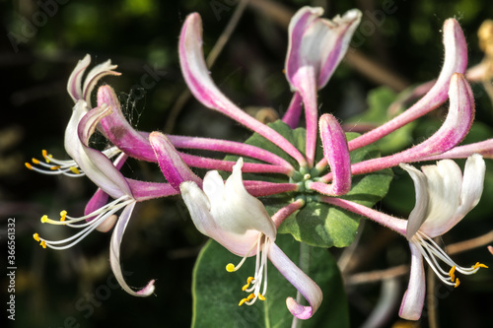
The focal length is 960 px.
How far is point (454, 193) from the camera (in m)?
0.131
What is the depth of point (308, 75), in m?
0.167
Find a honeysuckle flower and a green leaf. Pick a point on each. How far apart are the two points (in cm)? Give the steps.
Honeysuckle flower: pixel (106, 188), depth ≈ 14.2 cm
Green leaf: pixel (316, 213), depth ≈ 14.7 cm
Offset in the image plane ≈ 3.1 cm
Depth offset = 14.7 − 14.2 = 0.5 cm
Total distance = √(offset in the image plane² + depth offset²) = √(3.1² + 0.5²) = 3.1 cm
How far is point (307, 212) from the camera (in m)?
0.148
